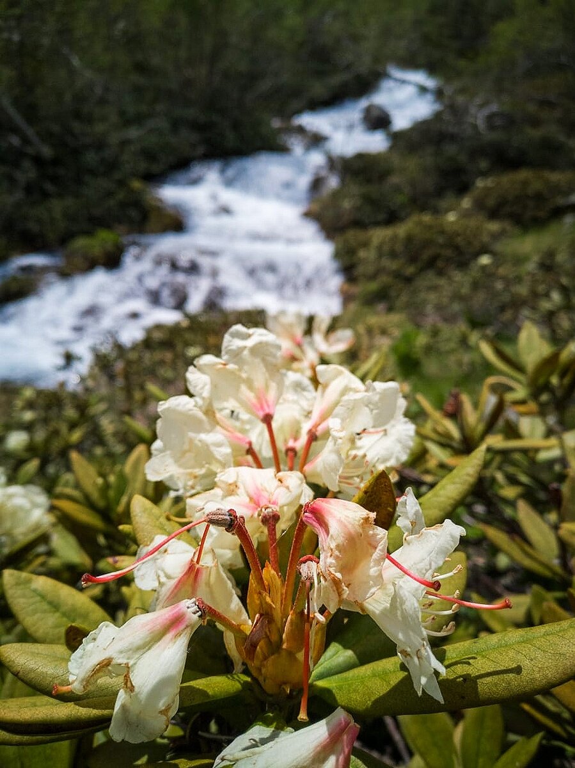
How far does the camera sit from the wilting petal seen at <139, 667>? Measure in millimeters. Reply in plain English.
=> Measured from the camera, the wilting petal seen at <139, 667> is 154 mm away.
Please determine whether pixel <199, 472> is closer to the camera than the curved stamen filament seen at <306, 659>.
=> No
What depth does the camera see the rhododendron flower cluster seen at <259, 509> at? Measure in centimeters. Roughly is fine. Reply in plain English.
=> The rhododendron flower cluster seen at <259, 509> is at a depth of 18 cm.
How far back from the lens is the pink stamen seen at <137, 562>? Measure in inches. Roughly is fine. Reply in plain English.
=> Along the camera's viewing axis, the pink stamen seen at <137, 562> is 7 in out.
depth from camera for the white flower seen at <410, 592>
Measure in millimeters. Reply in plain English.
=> Along the camera's viewing axis, the white flower seen at <410, 592> is 158 mm out.
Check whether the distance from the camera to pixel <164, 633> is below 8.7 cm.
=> No
